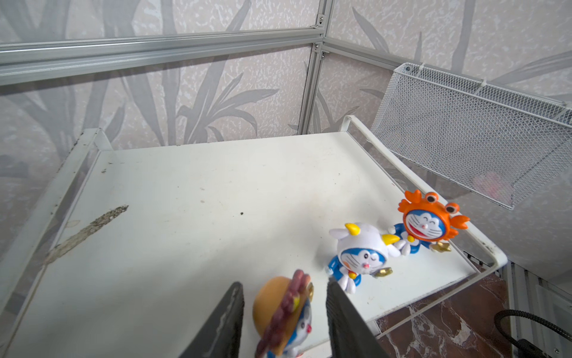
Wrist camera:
Quick check: the brown-hooded figurine @ (283, 312) or the white-gold figurine @ (362, 254), which is closer to the claw? the brown-hooded figurine
